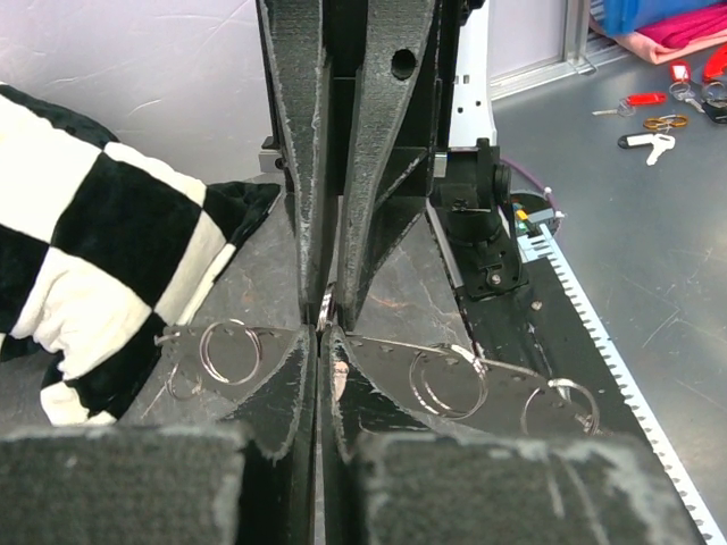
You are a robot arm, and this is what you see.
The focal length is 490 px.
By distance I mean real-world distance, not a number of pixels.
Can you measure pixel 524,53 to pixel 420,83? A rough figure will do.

73 cm.

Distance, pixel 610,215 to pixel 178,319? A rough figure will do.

56 cm.

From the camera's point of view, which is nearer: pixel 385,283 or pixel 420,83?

Pixel 420,83.

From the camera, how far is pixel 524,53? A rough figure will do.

80 cm.

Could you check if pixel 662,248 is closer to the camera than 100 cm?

Yep.

